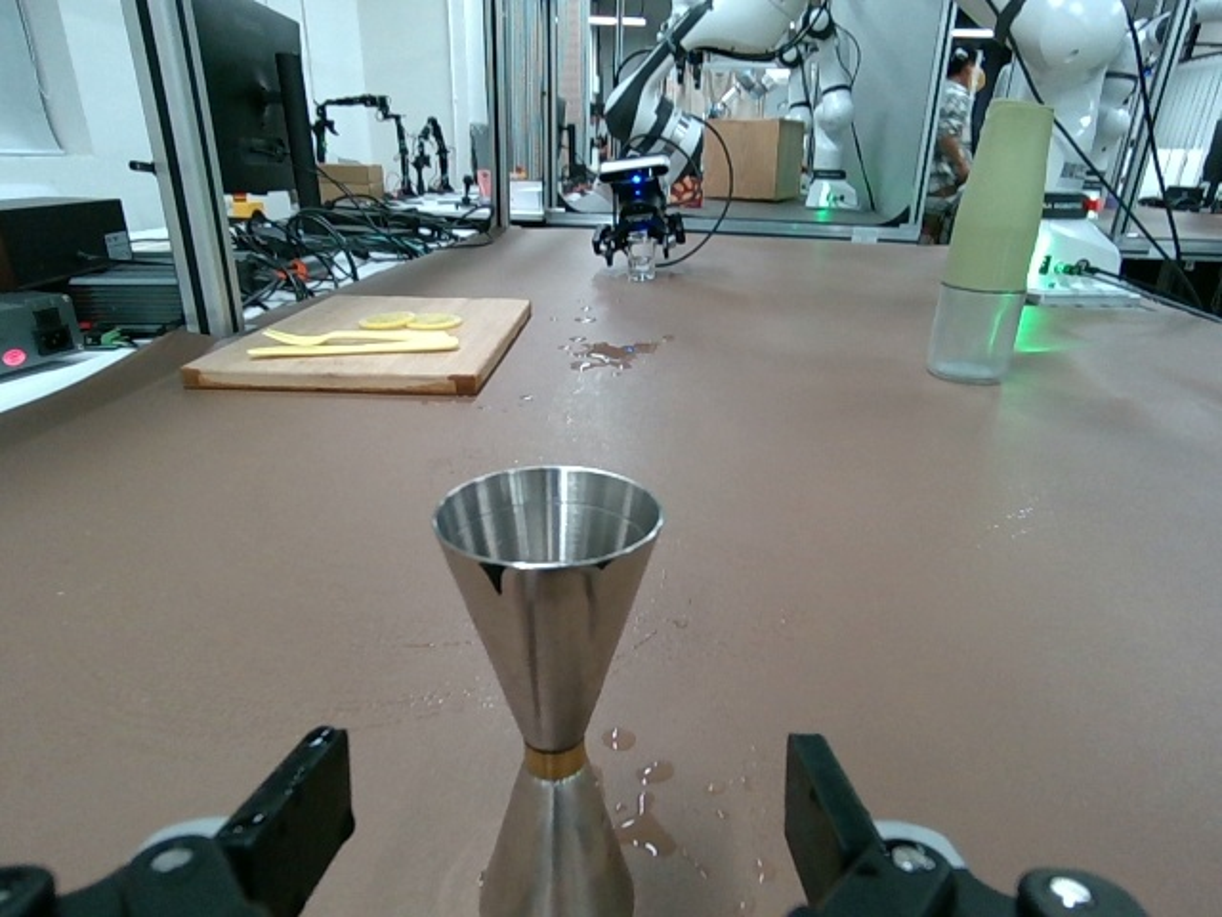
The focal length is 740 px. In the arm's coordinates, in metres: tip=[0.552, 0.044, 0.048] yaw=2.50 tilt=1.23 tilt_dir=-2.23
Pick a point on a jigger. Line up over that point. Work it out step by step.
Jigger: pixel (548, 688)
Spot straight below the gripper: (570, 746)
Error right in the picture ≈ -0.004 m
Error up in the picture ≈ -0.002 m
Picture right, in the arm's axes = (cos(yaw), sin(yaw)) = (cos(2.50), sin(2.50)) = (-0.801, 0.598)
Picture up, in the arm's axes = (-sin(yaw), cos(yaw)) = (-0.598, -0.801)
Move = error right * picture right + error up * picture up = -0.004 * (-0.801, 0.598) + (-0.002) * (-0.598, -0.801) = (0.004, -0.001) m
Target = tip + move = (0.552, 0.044) + (0.004, -0.001) = (0.556, 0.043) m
Distance to move = sqrt(0.004^2 + (-0.001)^2) = 0.004 m
Lined up before the move (within 0.02 m)? 0.004 < 0.02, so yes
